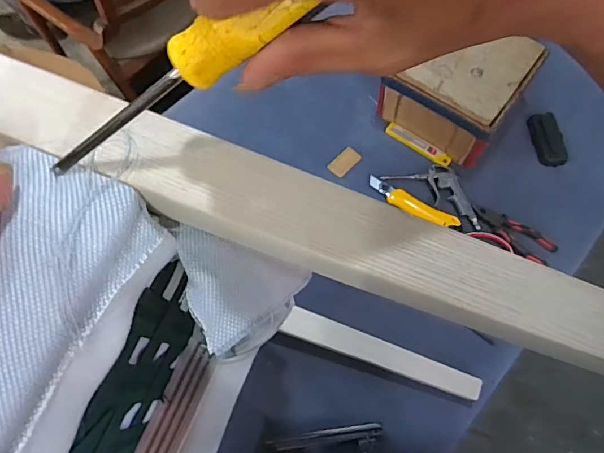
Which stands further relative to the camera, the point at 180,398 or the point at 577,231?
the point at 577,231

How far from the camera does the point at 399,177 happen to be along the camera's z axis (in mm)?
827

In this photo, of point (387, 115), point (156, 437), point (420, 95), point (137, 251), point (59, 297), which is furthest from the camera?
point (387, 115)

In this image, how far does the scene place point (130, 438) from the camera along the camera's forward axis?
60.1 centimetres

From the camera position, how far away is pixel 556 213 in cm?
84.6

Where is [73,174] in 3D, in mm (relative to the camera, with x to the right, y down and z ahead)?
(-111, -26, 230)

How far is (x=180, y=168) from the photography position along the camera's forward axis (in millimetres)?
233

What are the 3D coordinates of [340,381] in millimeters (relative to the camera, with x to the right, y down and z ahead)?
(62, 242, 708)

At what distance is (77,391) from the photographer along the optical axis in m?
0.23

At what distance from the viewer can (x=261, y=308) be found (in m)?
0.28

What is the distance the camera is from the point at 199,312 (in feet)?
0.86

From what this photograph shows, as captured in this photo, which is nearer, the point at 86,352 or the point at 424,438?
the point at 86,352

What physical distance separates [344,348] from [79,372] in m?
0.52

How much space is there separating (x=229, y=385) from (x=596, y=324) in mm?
555

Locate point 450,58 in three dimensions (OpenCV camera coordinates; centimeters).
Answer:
(25.9, -29.3, 77.9)

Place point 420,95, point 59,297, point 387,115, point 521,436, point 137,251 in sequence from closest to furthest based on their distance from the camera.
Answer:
point 59,297 < point 137,251 < point 420,95 < point 387,115 < point 521,436

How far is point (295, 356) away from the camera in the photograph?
0.71 m

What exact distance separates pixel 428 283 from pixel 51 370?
0.18m

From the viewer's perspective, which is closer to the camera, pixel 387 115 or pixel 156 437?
pixel 156 437

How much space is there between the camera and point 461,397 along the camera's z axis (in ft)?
2.24

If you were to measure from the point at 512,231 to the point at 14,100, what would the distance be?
0.75 meters

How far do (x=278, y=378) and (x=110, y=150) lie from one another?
53.8 cm

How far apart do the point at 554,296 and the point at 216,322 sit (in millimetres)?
179
